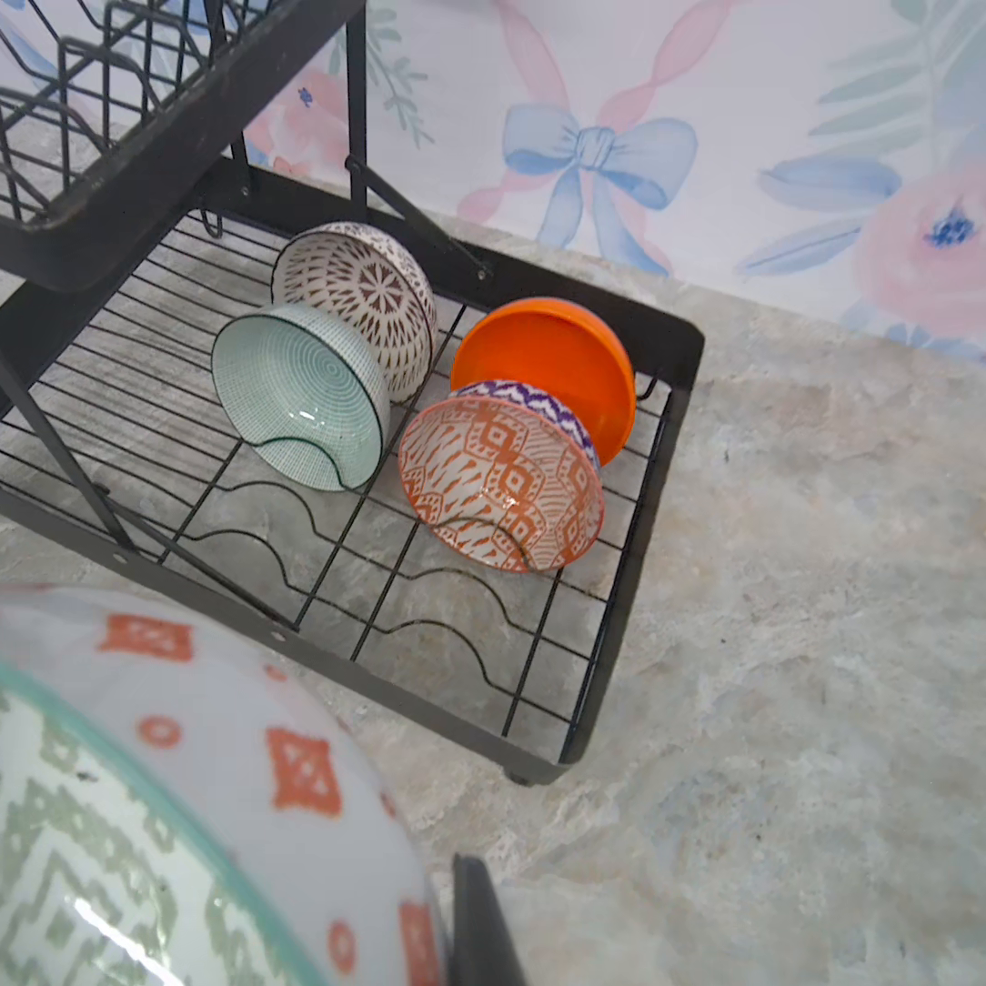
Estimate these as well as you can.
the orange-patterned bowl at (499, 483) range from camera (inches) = 15
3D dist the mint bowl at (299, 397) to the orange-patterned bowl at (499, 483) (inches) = 5
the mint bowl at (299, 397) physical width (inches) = 4
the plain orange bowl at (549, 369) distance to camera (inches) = 15
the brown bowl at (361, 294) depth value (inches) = 14
